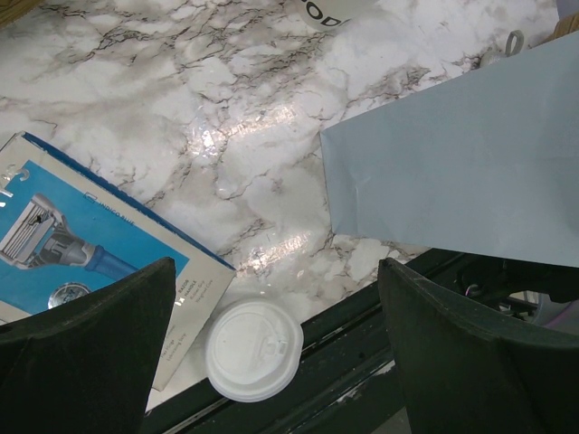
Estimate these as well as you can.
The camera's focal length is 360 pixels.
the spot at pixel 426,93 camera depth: 23.7cm.
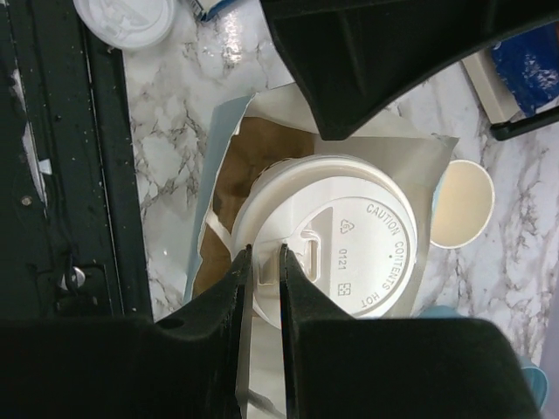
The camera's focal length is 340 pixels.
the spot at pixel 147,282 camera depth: 42.8cm.
